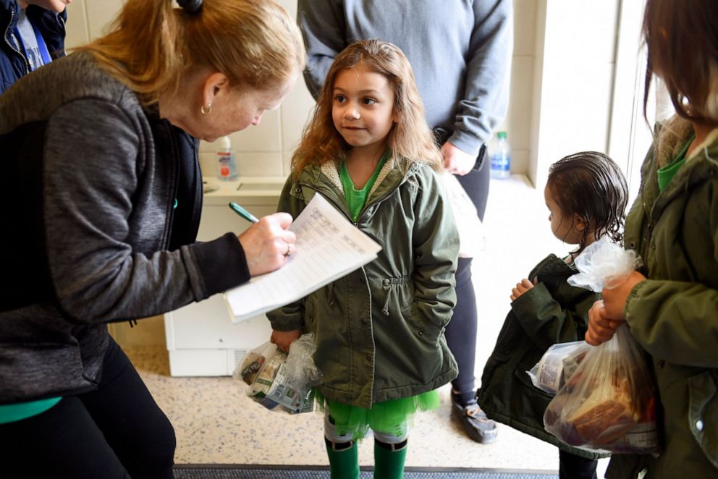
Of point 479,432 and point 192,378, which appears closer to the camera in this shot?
point 479,432

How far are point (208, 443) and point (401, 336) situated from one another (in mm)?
920

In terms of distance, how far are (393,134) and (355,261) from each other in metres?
0.61

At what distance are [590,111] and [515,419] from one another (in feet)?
4.41

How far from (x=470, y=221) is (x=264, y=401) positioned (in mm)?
710

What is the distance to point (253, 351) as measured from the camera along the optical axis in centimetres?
171

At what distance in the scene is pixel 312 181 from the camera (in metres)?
1.62

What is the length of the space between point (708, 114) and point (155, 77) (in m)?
0.79

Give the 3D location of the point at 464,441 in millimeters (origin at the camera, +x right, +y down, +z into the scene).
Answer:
(332, 636, 2184)

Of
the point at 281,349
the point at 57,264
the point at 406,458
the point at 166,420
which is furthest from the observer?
the point at 406,458

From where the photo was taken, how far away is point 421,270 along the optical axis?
64.4 inches

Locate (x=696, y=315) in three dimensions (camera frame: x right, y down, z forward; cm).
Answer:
(47, 10, 95)

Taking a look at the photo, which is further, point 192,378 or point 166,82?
point 192,378

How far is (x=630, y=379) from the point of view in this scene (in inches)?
44.8

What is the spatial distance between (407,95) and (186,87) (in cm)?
70

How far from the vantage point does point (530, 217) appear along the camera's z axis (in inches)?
94.0

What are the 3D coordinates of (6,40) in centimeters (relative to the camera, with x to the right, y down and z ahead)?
(-73, -41, 143)

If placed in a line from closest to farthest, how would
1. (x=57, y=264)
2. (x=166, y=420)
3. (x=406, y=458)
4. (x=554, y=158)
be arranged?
(x=57, y=264)
(x=166, y=420)
(x=406, y=458)
(x=554, y=158)

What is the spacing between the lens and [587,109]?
8.07ft

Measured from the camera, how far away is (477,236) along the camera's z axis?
1.89 metres

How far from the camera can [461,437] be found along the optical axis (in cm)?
220

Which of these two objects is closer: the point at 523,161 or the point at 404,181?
the point at 404,181

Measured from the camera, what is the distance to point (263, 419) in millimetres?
2340
